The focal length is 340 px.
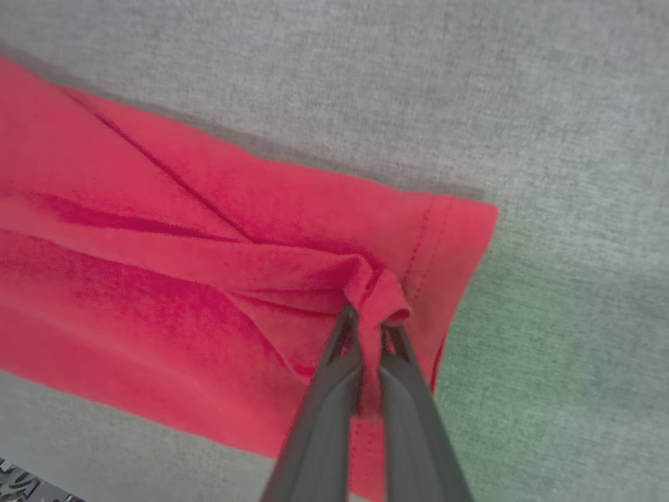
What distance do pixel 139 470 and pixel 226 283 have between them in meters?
0.112

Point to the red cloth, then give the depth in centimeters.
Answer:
(124, 265), 13.6 centimeters

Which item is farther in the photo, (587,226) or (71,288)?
(71,288)

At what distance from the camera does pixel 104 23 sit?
13.4 centimetres

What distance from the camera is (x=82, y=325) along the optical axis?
0.458 feet

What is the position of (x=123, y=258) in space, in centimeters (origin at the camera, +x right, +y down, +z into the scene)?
(-7.3, 0.3, 12.4)

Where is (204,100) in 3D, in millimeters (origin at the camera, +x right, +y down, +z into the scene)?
(-46, -54, 125)

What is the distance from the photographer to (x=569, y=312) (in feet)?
0.339

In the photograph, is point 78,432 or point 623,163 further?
point 78,432

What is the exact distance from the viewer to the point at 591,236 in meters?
0.100

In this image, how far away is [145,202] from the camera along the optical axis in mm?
123

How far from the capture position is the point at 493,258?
0.351ft

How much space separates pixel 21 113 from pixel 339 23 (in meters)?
0.122

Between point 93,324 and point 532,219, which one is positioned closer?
point 532,219

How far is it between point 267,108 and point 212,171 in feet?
0.095

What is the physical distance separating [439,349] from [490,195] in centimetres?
5.2

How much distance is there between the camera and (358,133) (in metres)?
0.113

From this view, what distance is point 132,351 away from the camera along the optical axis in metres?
0.136
